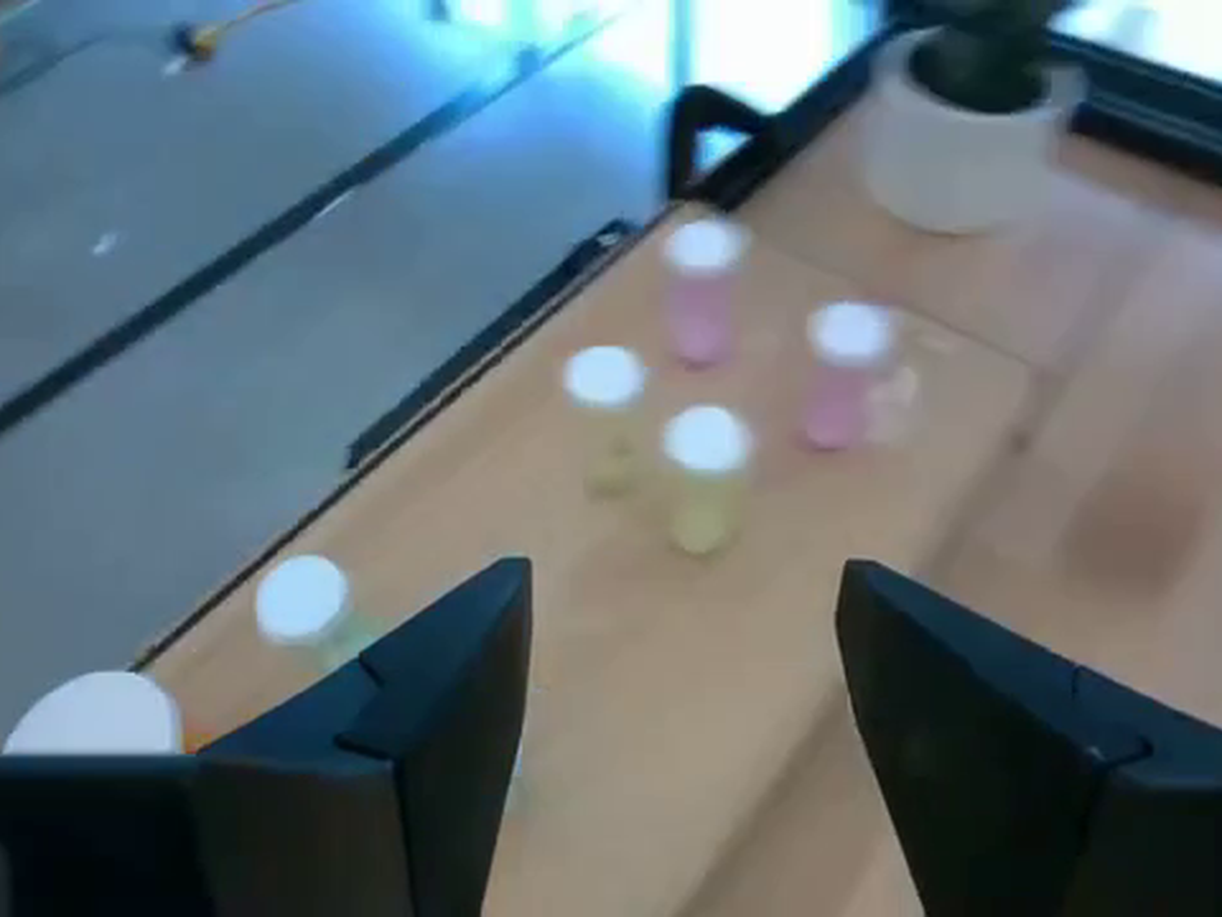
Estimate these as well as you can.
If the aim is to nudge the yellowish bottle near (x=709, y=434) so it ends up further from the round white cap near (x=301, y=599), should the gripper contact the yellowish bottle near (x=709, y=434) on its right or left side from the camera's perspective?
left
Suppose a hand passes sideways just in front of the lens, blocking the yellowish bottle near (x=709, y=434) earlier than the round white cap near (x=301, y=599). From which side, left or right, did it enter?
right
